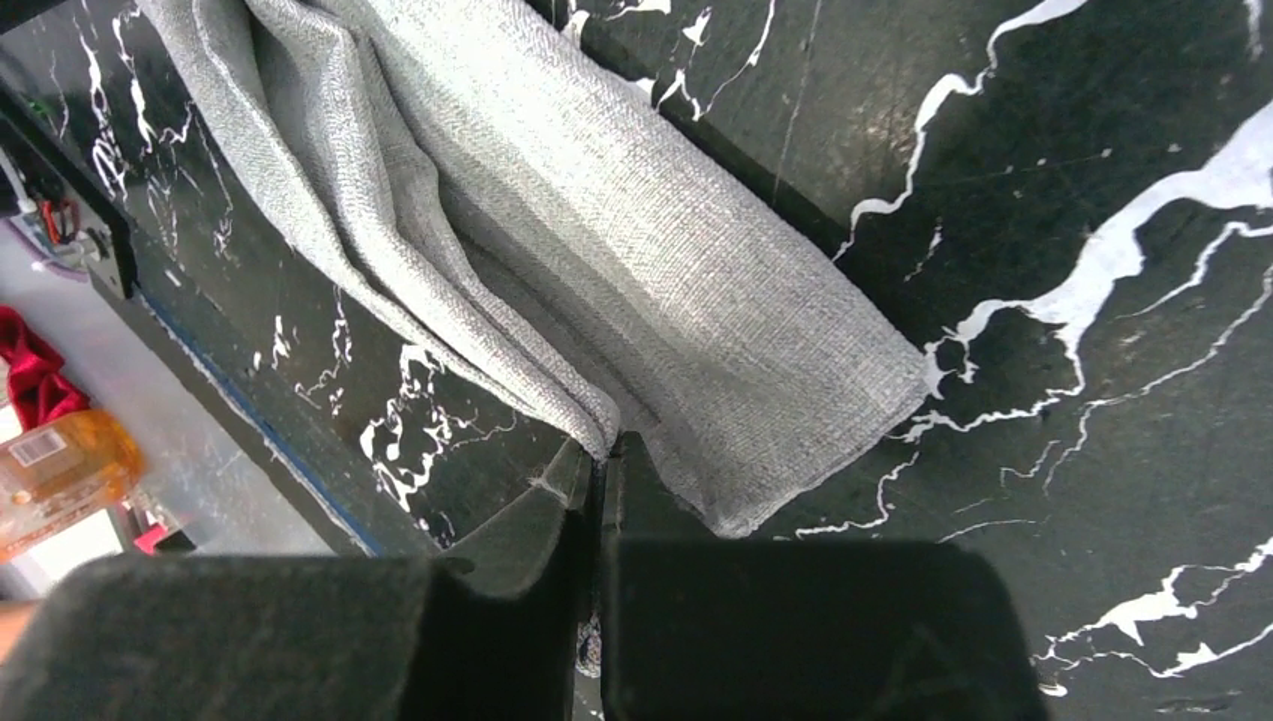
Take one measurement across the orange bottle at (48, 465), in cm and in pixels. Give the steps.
Actual span ≈ 9.1 cm
Endpoints: (30, 431), (77, 520)
Span in the image = √((77 − 30)² + (520 − 431)²) = 101 px
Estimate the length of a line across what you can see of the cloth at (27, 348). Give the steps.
Actual span ≈ 12.0 cm
Endpoints: (10, 307), (57, 417)
Span in the image = √((57 − 10)² + (417 − 307)²) = 120 px
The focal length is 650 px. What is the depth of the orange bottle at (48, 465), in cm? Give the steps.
Depth = focal length × actual span ÷ span in the image = 650 × 9.1 ÷ 101 = 58.6 cm
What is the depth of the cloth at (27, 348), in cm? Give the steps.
Depth = focal length × actual span ÷ span in the image = 650 × 12.0 ÷ 120 = 65.0 cm
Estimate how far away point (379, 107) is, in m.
0.17
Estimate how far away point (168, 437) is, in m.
0.54
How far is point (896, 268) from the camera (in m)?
0.13
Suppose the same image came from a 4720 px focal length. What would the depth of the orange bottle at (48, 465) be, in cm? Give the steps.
Depth = focal length × actual span ÷ span in the image = 4720 × 9.1 ÷ 101 = 425.3 cm
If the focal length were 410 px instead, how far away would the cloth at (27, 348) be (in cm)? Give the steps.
Depth = focal length × actual span ÷ span in the image = 410 × 12.0 ÷ 120 = 41.0 cm
